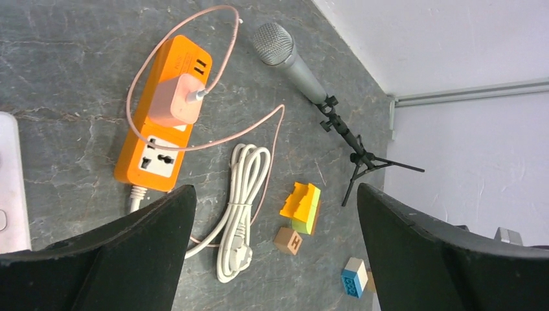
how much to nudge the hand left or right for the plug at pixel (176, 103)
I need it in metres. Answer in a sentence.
For the fingers to line up with the plug at pixel (176, 103), the hand should shift 0.084 m to the left.

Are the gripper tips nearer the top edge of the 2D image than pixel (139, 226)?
Yes.

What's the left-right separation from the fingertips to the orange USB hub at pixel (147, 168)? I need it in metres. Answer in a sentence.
Centering the tool tip on the orange USB hub at pixel (147, 168) calls for a sideways translation of 0.120 m to the left.

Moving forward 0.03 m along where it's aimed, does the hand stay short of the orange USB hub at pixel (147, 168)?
yes

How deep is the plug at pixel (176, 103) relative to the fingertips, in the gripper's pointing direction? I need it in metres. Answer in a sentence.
Ignoring sideways offset, the plug at pixel (176, 103) is ahead of the fingertips along the gripper's pointing direction by 0.106 m.

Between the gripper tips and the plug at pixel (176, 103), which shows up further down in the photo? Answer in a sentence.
In the photo, the gripper tips appear further down.

